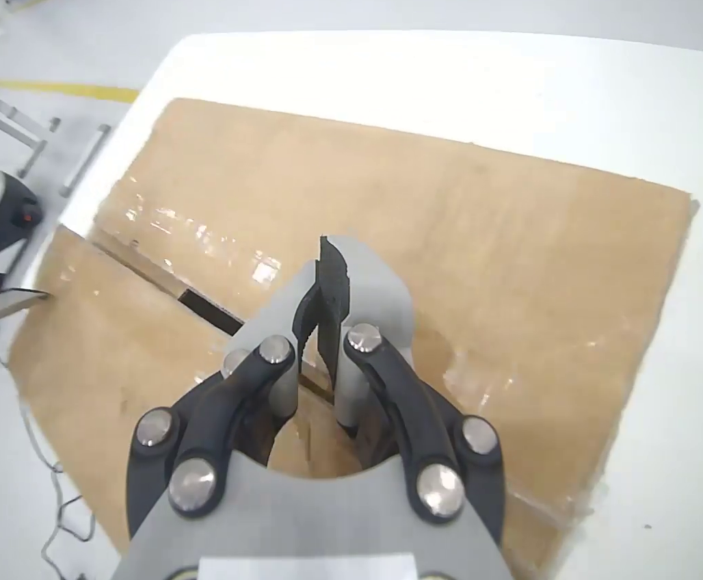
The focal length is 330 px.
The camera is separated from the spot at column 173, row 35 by 66.4 in.
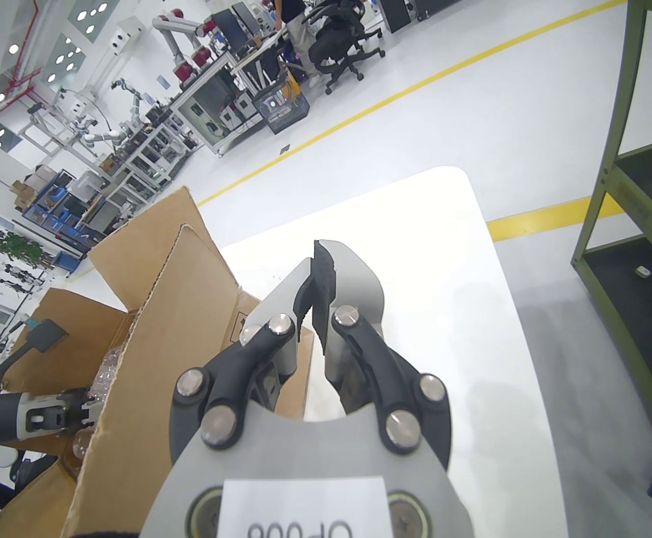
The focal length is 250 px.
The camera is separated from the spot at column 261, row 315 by 3.6 in.
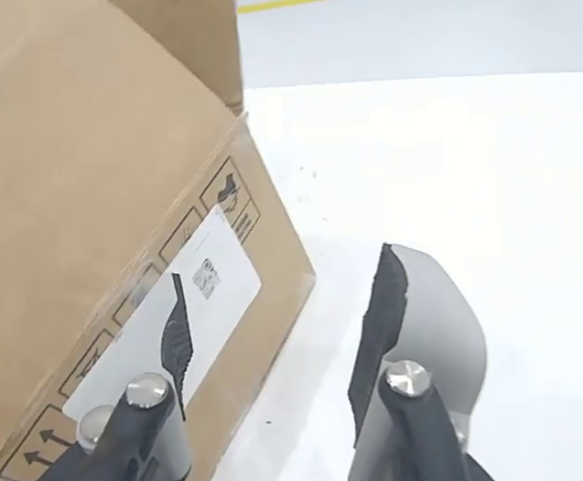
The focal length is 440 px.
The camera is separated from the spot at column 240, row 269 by 10.9 in.
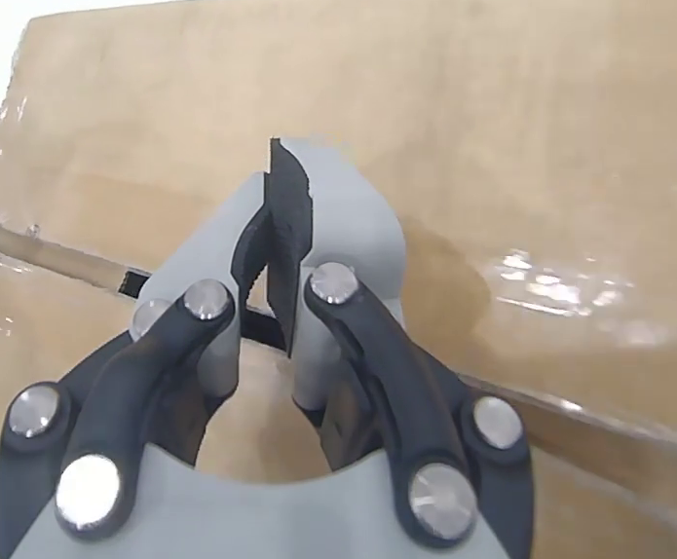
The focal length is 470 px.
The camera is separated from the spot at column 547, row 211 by 5.0 in.
